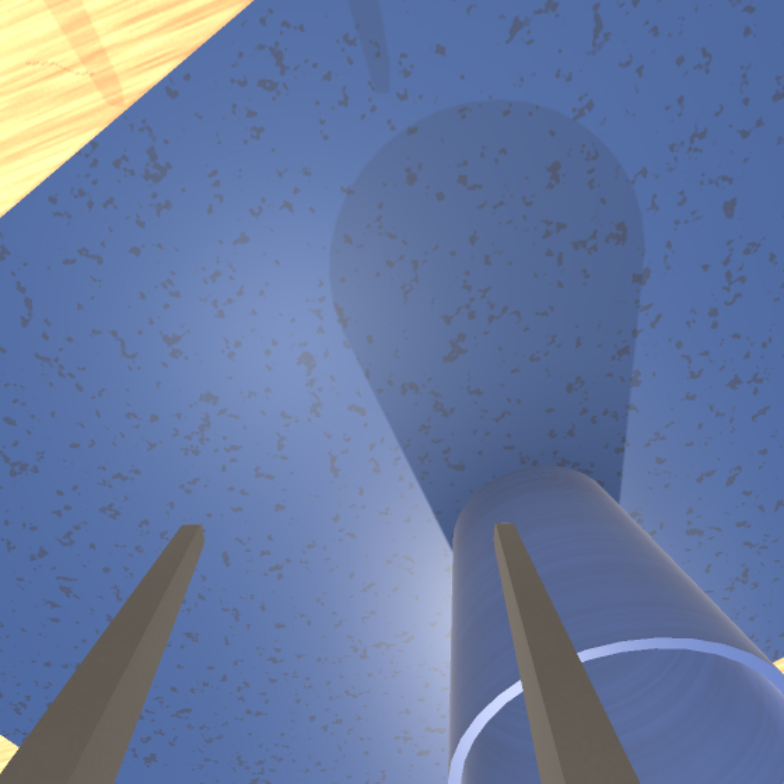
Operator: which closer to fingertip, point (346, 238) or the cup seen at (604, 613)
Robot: cup seen at (604, 613)
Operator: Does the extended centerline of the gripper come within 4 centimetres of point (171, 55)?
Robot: No.
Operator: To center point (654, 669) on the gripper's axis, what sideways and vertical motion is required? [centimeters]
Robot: right: 9.0 and down: 7.7
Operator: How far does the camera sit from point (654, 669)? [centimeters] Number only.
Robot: 19.9
